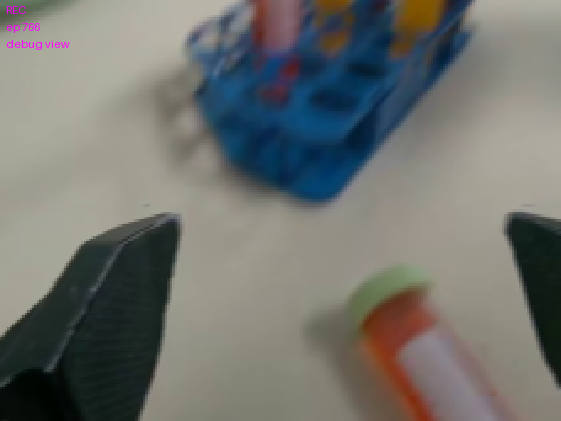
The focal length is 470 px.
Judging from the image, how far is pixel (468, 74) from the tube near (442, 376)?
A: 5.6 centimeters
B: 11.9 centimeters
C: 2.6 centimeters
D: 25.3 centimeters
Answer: D
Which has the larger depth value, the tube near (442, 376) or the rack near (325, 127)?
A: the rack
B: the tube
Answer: A
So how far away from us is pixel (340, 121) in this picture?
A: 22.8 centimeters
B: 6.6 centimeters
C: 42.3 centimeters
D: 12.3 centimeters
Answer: A
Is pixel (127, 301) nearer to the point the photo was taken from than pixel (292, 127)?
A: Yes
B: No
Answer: A
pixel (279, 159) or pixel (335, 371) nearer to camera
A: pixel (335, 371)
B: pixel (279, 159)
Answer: A
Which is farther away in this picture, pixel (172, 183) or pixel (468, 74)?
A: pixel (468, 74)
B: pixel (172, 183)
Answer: A
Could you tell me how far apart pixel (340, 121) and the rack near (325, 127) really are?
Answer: 0.9 centimeters
